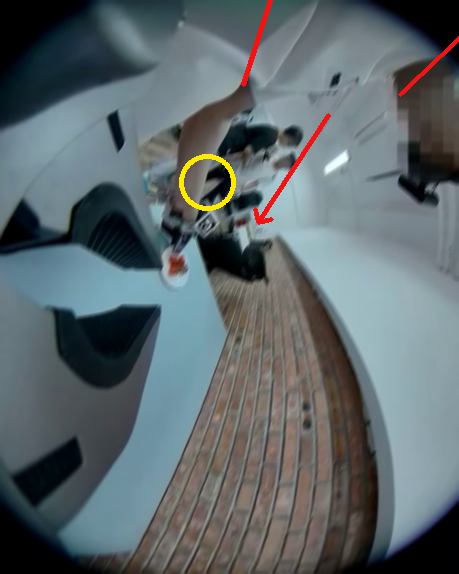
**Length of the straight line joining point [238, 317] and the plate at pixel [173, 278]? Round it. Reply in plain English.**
That's roughly 68 centimetres.

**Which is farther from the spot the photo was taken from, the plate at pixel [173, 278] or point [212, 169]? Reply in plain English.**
Point [212, 169] is further.

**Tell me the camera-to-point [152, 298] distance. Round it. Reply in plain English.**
I'd estimate 38 centimetres.

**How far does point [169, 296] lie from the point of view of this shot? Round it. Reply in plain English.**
Roughly 45 centimetres from the viewpoint.

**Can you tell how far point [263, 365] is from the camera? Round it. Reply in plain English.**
Depth: 63 centimetres.

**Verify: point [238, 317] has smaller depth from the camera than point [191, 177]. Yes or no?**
no

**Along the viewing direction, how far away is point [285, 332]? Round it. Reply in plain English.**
Close to 79 centimetres.

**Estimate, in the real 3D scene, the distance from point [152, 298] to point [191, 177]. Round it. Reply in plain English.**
I get 34 centimetres.

